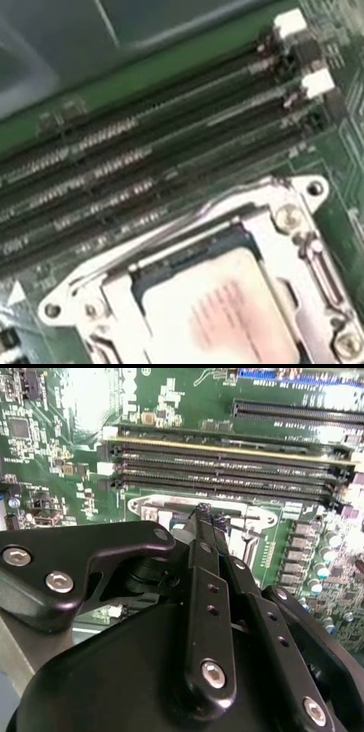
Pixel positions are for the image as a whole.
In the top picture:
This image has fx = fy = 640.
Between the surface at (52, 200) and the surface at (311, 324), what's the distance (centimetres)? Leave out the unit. 9
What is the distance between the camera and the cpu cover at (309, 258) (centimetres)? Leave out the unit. 20
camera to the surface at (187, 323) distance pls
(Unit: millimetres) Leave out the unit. 200
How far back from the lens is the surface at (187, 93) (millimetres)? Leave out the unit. 214
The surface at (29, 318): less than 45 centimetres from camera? yes
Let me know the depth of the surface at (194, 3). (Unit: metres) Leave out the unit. 0.20
